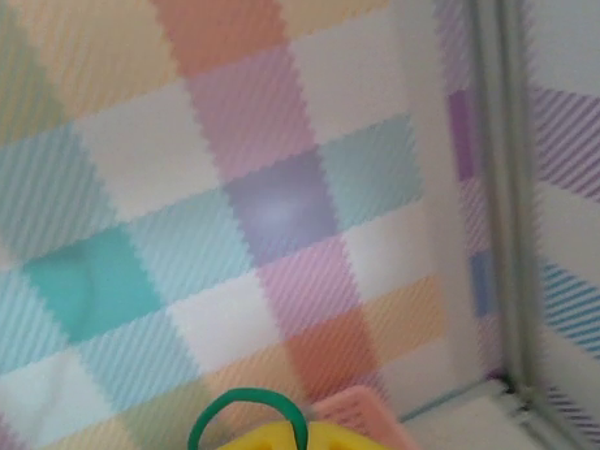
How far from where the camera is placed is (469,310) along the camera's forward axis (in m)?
0.572

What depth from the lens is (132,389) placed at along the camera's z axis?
1.546ft

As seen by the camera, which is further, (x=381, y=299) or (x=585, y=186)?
(x=381, y=299)

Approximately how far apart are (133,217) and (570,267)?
0.400 meters

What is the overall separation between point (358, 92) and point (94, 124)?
8.38 inches

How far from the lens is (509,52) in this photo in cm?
43.6

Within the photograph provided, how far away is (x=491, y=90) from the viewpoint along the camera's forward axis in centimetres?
45.4

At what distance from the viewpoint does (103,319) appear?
438 mm

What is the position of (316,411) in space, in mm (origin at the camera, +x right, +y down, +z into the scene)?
(18, 195, 522)

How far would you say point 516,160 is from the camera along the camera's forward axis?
0.479m

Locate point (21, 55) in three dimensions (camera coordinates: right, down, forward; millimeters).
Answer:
(-190, -116, 353)

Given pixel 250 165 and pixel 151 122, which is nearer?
pixel 151 122

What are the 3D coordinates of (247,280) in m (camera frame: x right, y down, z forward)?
(-0.048, 0.051, 0.469)

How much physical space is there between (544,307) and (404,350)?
0.156 metres

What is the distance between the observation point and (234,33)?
392mm

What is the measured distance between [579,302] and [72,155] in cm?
46.9

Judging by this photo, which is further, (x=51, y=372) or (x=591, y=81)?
(x=51, y=372)

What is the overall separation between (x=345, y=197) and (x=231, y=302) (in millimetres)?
144

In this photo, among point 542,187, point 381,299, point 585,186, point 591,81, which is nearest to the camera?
point 591,81

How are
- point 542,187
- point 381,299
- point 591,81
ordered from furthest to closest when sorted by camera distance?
point 381,299 → point 542,187 → point 591,81

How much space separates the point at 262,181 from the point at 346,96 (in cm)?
10.0

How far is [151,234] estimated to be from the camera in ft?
1.396

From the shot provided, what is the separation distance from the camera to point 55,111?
1.216 feet
